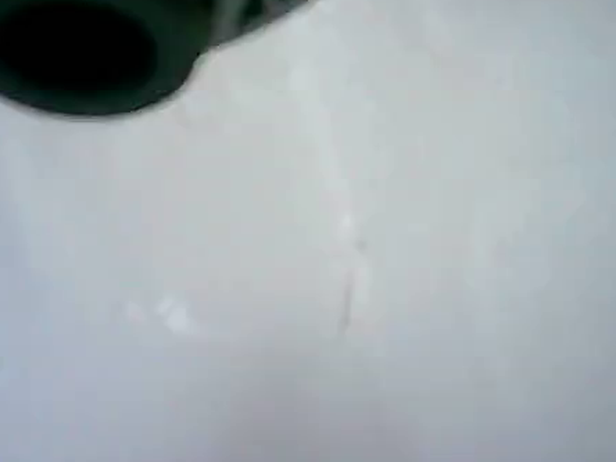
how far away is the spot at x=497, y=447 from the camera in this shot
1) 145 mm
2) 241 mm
2)
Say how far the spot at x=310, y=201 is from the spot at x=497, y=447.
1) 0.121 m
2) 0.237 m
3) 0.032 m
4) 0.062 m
1)
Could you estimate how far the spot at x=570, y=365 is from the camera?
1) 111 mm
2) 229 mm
2)
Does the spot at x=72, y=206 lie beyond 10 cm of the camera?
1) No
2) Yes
2)
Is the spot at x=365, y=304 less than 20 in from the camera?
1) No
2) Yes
2)
